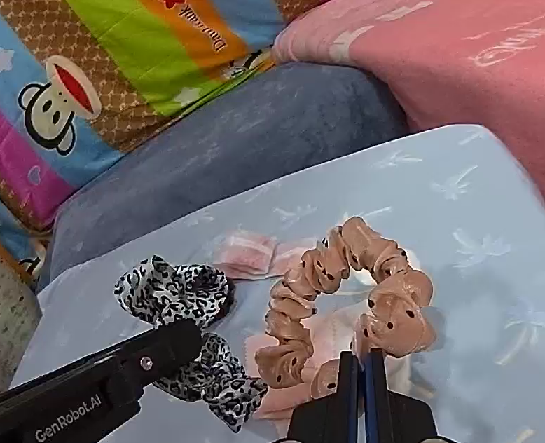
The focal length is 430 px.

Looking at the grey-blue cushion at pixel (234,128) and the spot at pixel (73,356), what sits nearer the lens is the spot at pixel (73,356).
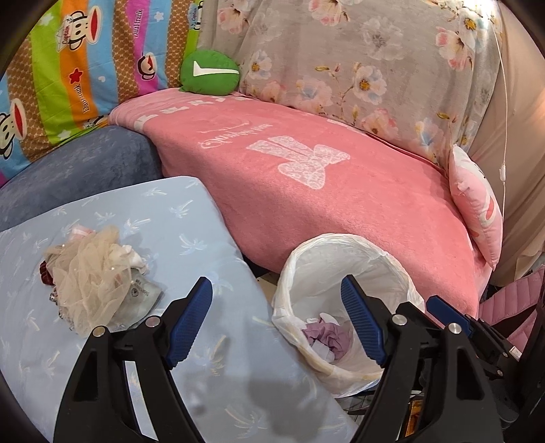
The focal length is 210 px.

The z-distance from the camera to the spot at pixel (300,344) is 8.3 inches.
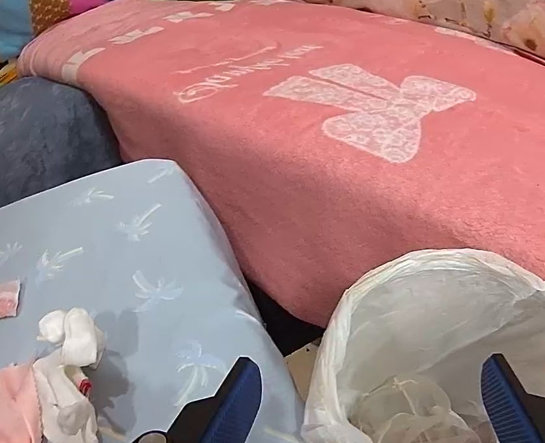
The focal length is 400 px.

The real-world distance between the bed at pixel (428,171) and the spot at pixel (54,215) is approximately 15.8 inches.
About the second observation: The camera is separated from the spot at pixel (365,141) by 29.1 inches.
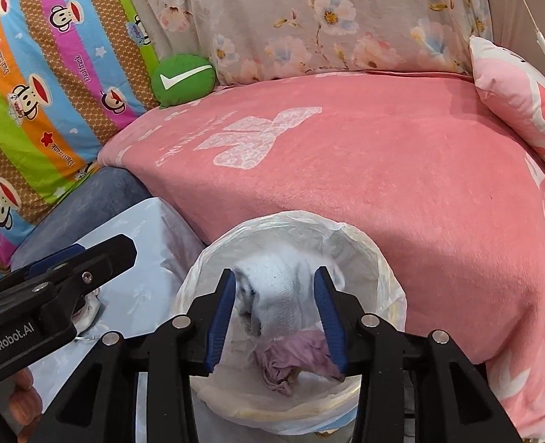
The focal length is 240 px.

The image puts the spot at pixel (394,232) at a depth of 9.5 inches.
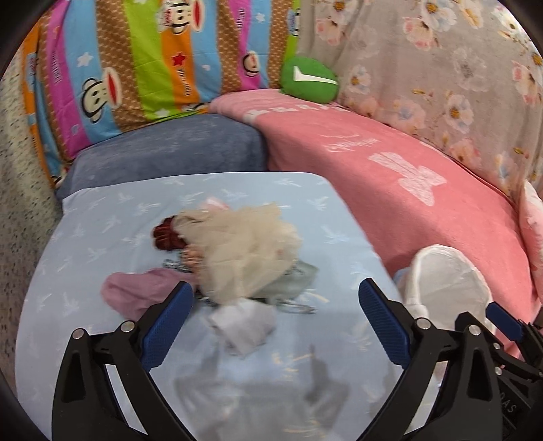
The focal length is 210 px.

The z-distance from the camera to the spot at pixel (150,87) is 23.8 inches.
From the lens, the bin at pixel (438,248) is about 12.6 inches away.
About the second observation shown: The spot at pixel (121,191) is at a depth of 14.1 inches.
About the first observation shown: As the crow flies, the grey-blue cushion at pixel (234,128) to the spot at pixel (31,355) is 21.1 inches.
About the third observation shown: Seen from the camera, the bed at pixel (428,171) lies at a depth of 14.5 inches.
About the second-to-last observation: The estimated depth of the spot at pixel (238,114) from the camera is 24.8 inches.
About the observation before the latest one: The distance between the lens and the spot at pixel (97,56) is 27.9 inches.
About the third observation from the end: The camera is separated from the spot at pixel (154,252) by 13.9 inches.
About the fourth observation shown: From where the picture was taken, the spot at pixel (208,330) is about 3.1 inches away.
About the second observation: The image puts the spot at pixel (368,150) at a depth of 26.3 inches.
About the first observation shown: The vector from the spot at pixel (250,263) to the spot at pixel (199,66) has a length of 29.8 inches.
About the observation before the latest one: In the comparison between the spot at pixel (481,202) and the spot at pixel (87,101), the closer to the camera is the spot at pixel (481,202).
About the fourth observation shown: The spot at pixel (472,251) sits 7.4 inches from the camera.
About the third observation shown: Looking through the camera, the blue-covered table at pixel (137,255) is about 13.8 inches away.
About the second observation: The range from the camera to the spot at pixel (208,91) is 36.8 inches.
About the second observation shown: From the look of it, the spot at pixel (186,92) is 36.4 inches from the camera.
